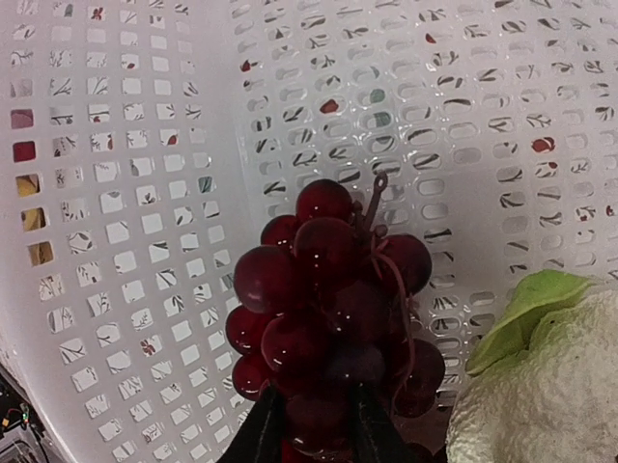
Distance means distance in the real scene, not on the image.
range the point at (77, 201) to the point at (420, 317) ... 13.5 centimetres
the point at (538, 428) depth (from camera) ... 6.6 centimetres
camera depth of the point at (77, 201) ... 8.6 centimetres
